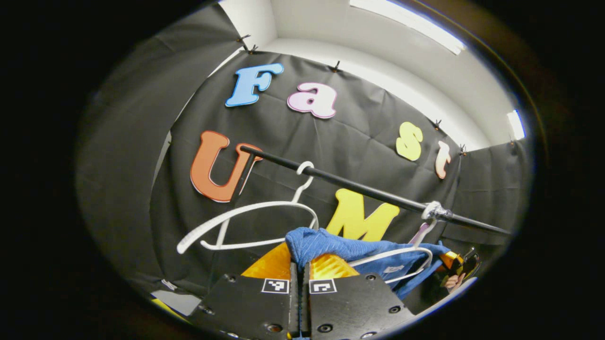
Input: What's the extra depth of the black rail at (359, 189) beyond the blue knit garment at (331, 245)?
[A] 9.3 cm
[B] 20.1 cm
[C] 4.3 cm
Output: [A] 9.3 cm
Input: What's the extra depth of pixel (286, 140) beyond pixel (272, 267)?
[A] 28.8 cm
[B] 10.3 cm
[C] 48.0 cm
[D] 17.3 cm
Output: [C] 48.0 cm
Input: Range to pixel (201, 199)?
[A] 49.7 cm
[B] 153.3 cm
[C] 269.4 cm
[D] 87.3 cm
Output: [A] 49.7 cm
Input: What is the distance between the camera and pixel (333, 133)?
[A] 121.7 cm
[B] 255.7 cm
[C] 57.9 cm
Output: [C] 57.9 cm
Input: What's the depth of pixel (205, 176) in this frame?
[A] 50.3 cm
[B] 87.5 cm
Output: [A] 50.3 cm
Input: Tell me the distance between the camera and pixel (418, 232).
[A] 53.7 cm
[B] 77.5 cm
[C] 161.7 cm
[D] 111.9 cm
Output: [A] 53.7 cm
Input: How far would I have to move to get from the black rail at (359, 189) to pixel (272, 267) in a straight line?
[A] 3.6 cm
[B] 36.3 cm
[C] 16.9 cm
[D] 7.8 cm
Output: [C] 16.9 cm
